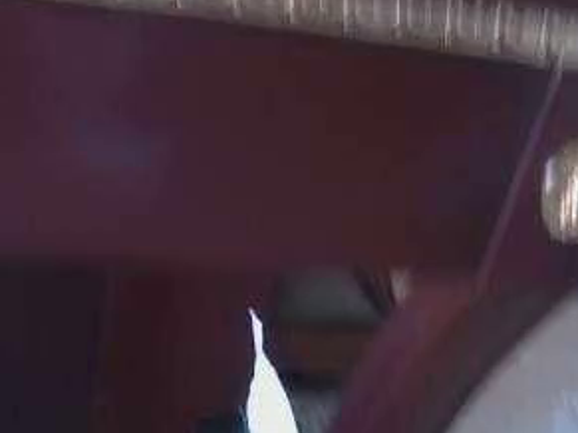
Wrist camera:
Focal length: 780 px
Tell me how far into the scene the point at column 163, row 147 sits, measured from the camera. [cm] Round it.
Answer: 31
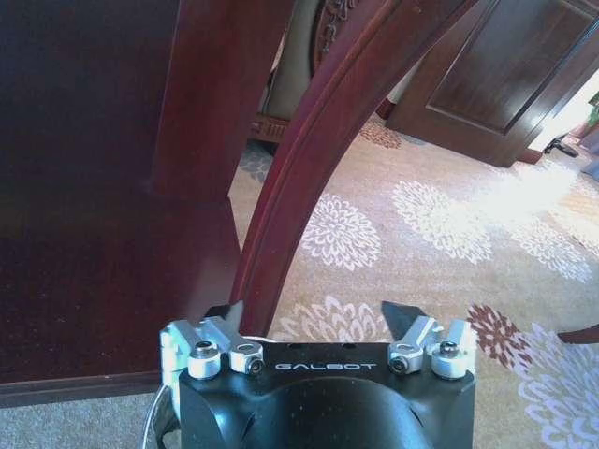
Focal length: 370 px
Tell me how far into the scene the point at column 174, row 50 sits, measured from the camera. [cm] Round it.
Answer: 63
